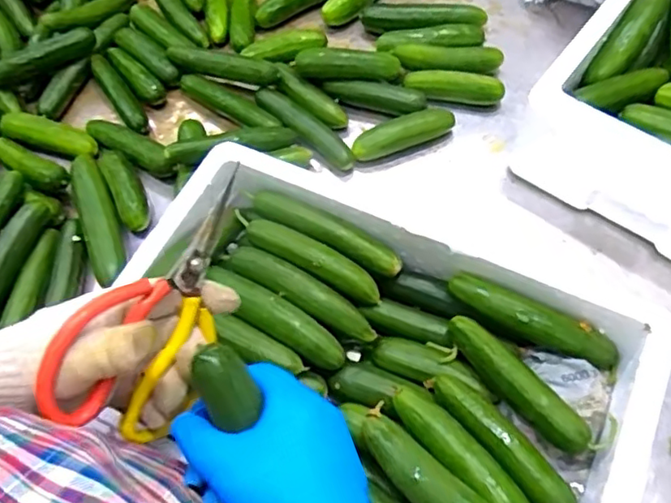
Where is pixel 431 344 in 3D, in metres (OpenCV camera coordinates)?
(0.083, 0.080, 0.511)

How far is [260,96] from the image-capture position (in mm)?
723

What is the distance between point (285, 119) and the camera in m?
0.698

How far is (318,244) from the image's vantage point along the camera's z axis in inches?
20.36

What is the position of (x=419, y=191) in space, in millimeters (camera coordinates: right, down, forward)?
(97, -70, 688)

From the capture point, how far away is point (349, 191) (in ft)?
2.211

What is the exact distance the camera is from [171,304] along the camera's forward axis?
1.295 feet

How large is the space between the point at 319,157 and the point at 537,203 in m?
0.249

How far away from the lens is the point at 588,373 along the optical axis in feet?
1.537

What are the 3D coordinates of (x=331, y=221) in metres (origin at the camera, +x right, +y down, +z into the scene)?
(-0.003, -0.027, 0.526)

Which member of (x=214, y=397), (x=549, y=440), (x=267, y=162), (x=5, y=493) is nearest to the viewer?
(x=5, y=493)

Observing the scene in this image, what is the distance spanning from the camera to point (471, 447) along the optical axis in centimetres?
43.1

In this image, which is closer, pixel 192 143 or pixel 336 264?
pixel 336 264

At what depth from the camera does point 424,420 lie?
1.460 ft

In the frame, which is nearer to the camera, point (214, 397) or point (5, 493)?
point (5, 493)

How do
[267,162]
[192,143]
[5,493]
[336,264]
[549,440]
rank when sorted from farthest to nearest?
[192,143], [267,162], [336,264], [549,440], [5,493]

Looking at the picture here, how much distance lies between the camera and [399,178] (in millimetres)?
694

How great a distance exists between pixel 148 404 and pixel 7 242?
329 mm

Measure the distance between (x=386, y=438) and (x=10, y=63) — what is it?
63.6cm

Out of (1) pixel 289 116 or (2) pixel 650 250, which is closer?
(2) pixel 650 250

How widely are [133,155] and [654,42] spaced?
0.580 m

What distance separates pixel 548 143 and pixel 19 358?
504 millimetres

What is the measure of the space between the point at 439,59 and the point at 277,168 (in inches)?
10.67
